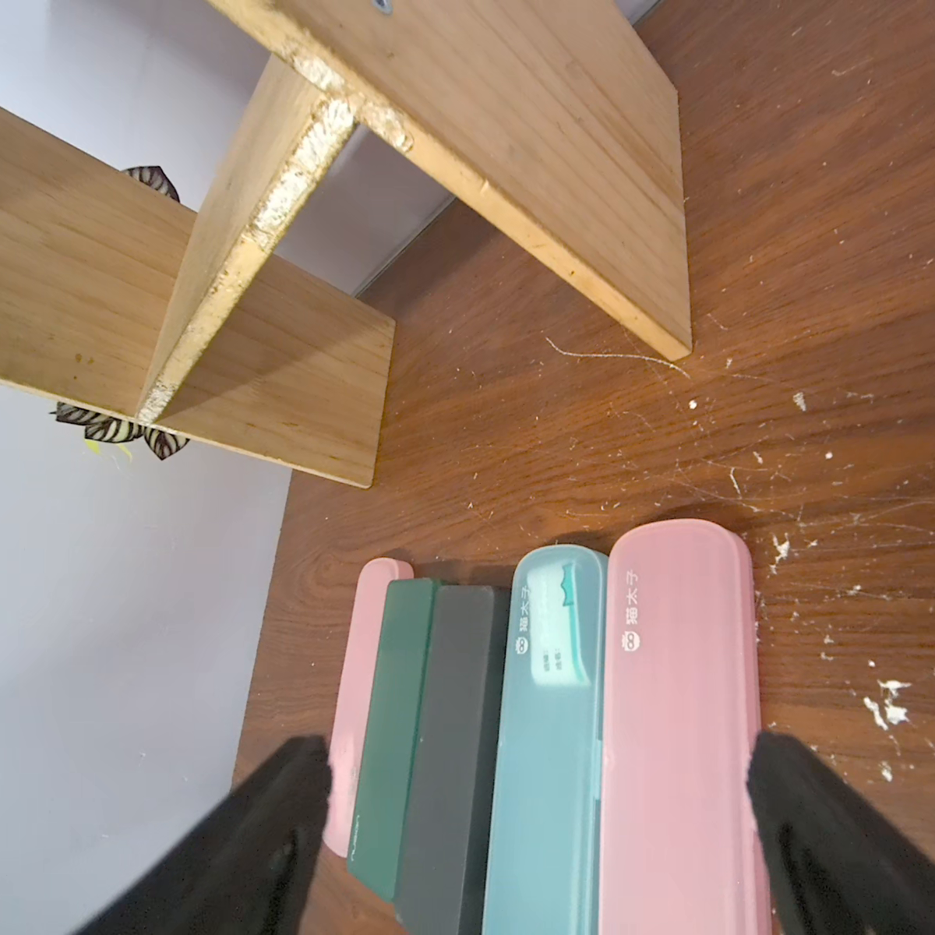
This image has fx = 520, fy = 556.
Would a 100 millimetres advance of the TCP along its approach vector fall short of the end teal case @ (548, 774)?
yes
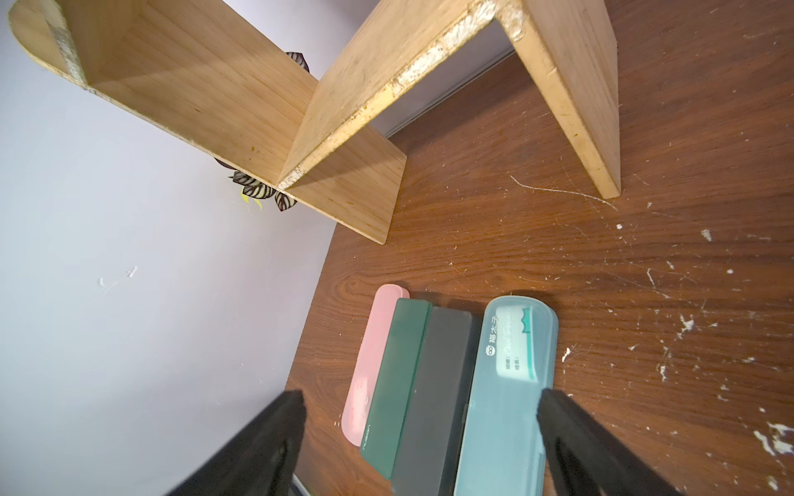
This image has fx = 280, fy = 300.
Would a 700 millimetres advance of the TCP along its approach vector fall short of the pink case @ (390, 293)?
no
